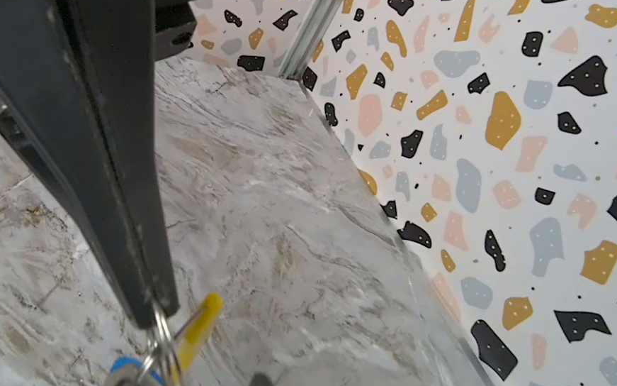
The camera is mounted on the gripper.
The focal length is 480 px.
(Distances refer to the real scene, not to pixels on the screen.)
Prompt: what is distance between the spot at pixel column 542, row 283 and the spot at pixel column 392, row 19
Response: 0.391 m.

Prompt: Of the spot at pixel column 392, row 19 and the spot at pixel column 290, row 69, is the latter farther from the camera?
Response: Yes.

Prompt: Distance between the spot at pixel column 29, row 311 and the spot at pixel column 314, row 163 please
Response: 0.451 m.

Prompt: Find the difference in distance from the camera, the spot at pixel column 314, row 163 versus the spot at pixel column 29, row 311.
Response: 0.368 m.

Prompt: Range to the spot at pixel column 542, row 283?
Response: 0.595 m.

Prompt: From the camera's viewpoint, is the spot at pixel column 593, row 358 closer in than the spot at pixel column 392, row 188?
Response: Yes.

